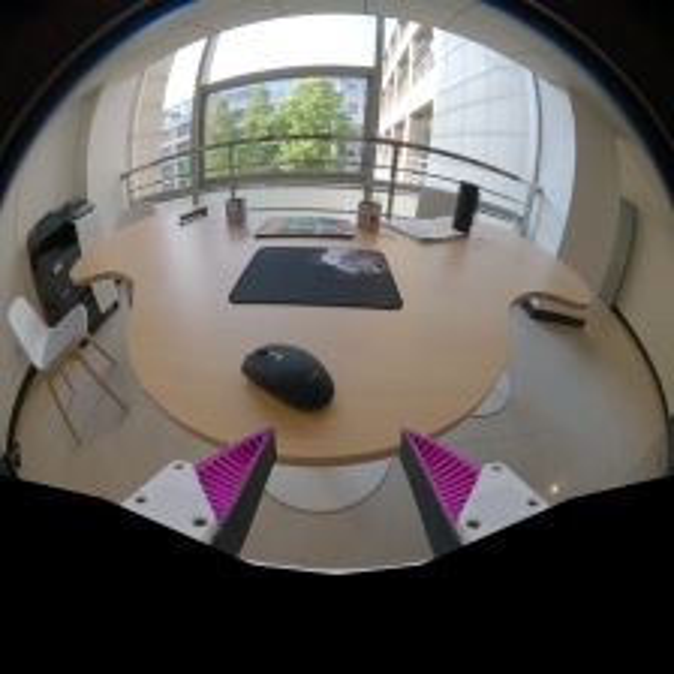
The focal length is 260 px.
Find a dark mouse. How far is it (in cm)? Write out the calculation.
Pixel: (293, 374)
Endpoints: (276, 396), (305, 354)
Size in pixels = sqrt((305 - 276)^2 + (396 - 354)^2) = 51 px
Real size: about 5.4 cm
Distance from the camera = focal length * real size / size in pixels = 260 * 5.4 / 51 = 27.5 cm
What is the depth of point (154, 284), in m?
0.46
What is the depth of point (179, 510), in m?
0.06
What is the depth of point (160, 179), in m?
1.77
